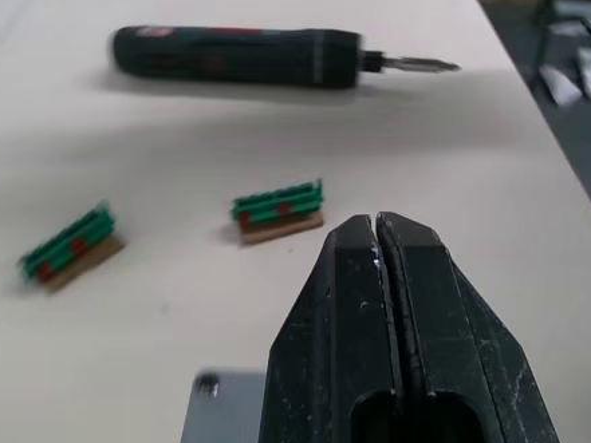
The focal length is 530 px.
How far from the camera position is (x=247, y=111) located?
0.33m

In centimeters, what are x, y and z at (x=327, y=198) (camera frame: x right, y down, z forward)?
(1.7, -1.3, 28.2)

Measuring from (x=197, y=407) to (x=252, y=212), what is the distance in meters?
0.12

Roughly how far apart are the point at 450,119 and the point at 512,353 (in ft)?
0.92

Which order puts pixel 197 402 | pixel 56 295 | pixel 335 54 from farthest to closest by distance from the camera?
pixel 335 54 → pixel 56 295 → pixel 197 402

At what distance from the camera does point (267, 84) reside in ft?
1.15

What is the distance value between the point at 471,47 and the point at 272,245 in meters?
0.23

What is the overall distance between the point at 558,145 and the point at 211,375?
0.25 m

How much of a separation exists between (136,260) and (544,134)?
0.25 m

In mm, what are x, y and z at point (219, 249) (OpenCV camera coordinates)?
(-38, 13, 261)

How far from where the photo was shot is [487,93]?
342 mm

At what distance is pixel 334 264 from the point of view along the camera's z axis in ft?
0.24

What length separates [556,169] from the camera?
294 mm

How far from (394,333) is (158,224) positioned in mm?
223

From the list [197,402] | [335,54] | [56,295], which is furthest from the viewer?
[335,54]

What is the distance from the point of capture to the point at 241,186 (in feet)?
0.95

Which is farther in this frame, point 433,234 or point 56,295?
point 56,295

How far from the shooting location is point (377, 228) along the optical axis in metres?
0.09

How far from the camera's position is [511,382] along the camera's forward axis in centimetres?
6.1

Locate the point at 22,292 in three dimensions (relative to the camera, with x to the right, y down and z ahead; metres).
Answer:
(-0.126, 0.032, 0.248)

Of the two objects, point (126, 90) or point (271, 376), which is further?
point (126, 90)

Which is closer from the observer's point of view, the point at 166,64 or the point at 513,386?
the point at 513,386

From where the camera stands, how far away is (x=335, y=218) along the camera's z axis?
0.892 feet
